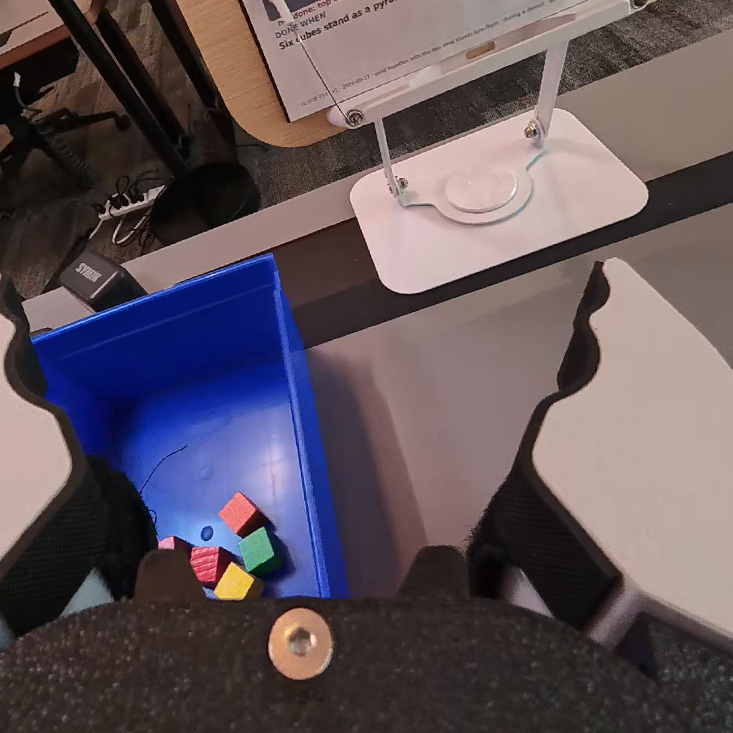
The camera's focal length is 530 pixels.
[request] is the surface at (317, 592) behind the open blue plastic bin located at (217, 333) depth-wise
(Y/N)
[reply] N
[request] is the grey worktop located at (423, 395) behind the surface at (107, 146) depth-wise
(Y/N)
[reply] N
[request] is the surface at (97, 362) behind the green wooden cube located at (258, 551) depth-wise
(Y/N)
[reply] Y
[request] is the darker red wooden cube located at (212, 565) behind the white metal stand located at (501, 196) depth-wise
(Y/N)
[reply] N
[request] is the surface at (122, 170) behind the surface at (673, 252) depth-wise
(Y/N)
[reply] Y
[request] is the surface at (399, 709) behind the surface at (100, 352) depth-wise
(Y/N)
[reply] N
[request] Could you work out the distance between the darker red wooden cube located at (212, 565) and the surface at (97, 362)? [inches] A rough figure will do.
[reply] 7 inches
